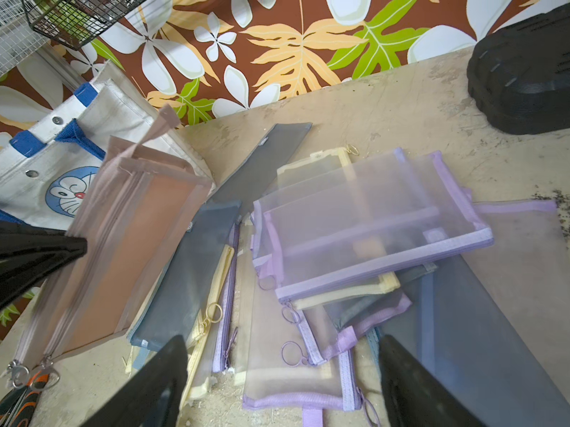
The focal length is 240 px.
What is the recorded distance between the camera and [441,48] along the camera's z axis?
455mm

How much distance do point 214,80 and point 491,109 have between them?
1.874ft

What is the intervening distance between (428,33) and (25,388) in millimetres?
918

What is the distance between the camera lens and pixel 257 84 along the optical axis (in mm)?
597

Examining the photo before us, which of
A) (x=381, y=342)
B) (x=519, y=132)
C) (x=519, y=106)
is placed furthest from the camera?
(x=519, y=132)

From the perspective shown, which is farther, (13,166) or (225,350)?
(13,166)

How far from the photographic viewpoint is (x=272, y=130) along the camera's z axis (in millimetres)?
518

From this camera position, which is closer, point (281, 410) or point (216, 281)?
point (281, 410)

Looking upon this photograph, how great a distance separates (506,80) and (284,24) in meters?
0.39

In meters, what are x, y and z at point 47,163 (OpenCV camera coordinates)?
(-0.320, -0.063, 0.317)

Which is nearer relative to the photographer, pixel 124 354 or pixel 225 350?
pixel 225 350

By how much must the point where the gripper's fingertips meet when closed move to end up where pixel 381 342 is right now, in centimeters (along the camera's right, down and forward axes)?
(4.0, -0.2, 0.3)

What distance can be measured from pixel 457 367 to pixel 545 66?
12.13 inches

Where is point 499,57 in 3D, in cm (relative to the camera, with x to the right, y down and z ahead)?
(26.1, -17.7, 29.5)

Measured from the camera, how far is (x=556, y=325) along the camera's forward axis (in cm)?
20.1

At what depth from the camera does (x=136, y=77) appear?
0.66 m

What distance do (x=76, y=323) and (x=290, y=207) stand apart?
25.0cm

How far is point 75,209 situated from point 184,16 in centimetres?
42.5

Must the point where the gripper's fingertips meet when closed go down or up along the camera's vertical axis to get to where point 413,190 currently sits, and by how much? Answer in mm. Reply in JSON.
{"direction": "up", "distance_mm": 74}

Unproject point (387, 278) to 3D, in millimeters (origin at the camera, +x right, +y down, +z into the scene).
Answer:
(102, 61, 243)

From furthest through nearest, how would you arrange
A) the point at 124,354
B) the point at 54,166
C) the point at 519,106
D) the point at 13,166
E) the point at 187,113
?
1. the point at 187,113
2. the point at 13,166
3. the point at 124,354
4. the point at 54,166
5. the point at 519,106

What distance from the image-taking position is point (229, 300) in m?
0.34

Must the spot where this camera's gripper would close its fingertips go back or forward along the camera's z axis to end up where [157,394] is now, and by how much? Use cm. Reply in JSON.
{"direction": "back", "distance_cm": 2.1}

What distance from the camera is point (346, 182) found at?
1.064 feet

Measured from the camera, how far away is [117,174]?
0.584ft

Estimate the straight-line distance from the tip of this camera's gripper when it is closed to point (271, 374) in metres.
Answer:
0.20

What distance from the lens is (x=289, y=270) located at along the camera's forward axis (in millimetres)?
281
